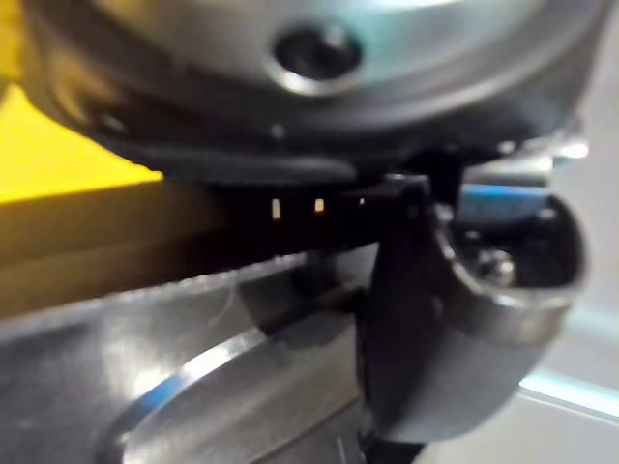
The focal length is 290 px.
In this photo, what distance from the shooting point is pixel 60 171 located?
0.130 meters

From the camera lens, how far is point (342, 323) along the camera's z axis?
0.306 ft

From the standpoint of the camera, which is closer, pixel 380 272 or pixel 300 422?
pixel 380 272

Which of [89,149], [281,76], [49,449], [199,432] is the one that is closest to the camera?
[281,76]

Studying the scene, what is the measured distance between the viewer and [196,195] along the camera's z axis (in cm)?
7.7

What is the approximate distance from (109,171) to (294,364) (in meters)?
0.119

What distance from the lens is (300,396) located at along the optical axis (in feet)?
0.335

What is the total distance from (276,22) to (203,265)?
4.9 cm

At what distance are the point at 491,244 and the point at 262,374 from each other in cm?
7.3

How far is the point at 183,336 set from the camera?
70 mm

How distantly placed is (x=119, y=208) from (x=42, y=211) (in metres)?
0.018

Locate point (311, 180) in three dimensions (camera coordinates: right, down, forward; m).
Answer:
(-0.002, -0.014, 0.063)

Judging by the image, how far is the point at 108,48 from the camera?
0.045m

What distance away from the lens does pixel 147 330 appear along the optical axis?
66mm

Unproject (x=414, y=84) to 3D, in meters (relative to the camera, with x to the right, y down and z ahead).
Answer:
(0.014, -0.025, 0.044)

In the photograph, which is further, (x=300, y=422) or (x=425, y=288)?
(x=300, y=422)

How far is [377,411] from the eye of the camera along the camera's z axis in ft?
0.235

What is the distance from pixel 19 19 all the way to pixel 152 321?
0.060m

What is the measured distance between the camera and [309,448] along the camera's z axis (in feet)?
0.394

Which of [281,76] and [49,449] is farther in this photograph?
[49,449]

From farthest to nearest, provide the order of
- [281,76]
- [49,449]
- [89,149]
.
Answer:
[89,149]
[49,449]
[281,76]

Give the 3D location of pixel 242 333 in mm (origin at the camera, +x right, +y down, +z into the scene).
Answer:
(-22, 23, 78)
